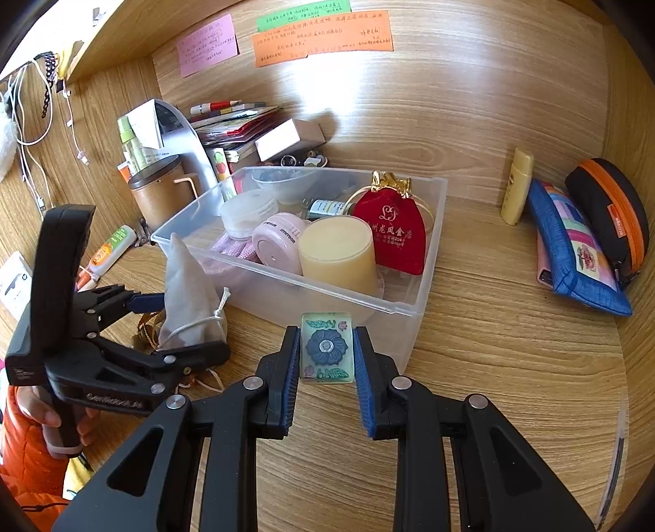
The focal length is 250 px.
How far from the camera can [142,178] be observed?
26.5 centimetres

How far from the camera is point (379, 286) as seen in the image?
0.655 feet

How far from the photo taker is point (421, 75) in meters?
0.239

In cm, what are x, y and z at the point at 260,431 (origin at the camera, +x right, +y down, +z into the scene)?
(-1.9, 4.9, 6.2)

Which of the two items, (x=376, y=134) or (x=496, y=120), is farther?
(x=376, y=134)

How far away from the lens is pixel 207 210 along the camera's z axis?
273 mm

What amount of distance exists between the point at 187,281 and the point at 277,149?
0.752 ft

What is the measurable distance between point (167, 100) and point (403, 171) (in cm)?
49.9

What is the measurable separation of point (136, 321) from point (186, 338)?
15.5 cm

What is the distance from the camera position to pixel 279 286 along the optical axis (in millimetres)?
155

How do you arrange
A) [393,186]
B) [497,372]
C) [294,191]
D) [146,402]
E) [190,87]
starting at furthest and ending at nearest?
1. [190,87]
2. [294,191]
3. [393,186]
4. [497,372]
5. [146,402]

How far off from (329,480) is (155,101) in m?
0.393

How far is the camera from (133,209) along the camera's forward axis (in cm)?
39.4

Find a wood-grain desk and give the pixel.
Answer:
(472,369)

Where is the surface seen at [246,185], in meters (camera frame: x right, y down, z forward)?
(-0.111, -0.110, 0.324)

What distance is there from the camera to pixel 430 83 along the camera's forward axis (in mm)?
242

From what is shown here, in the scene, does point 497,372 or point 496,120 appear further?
point 496,120

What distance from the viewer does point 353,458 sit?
4.93 inches
